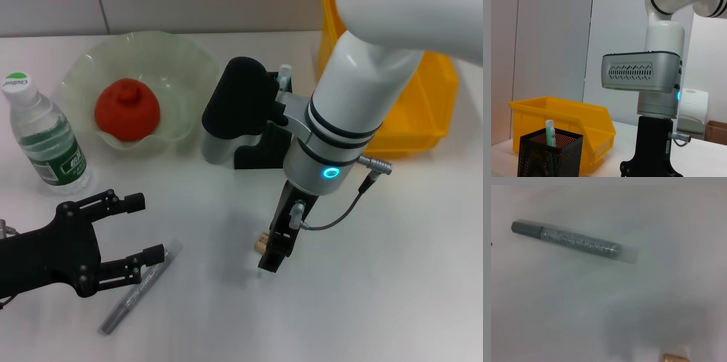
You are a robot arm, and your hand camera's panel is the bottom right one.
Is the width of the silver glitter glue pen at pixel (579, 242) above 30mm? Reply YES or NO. NO
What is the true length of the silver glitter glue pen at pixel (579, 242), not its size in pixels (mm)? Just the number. 131
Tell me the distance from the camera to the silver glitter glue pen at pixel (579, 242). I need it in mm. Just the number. 216
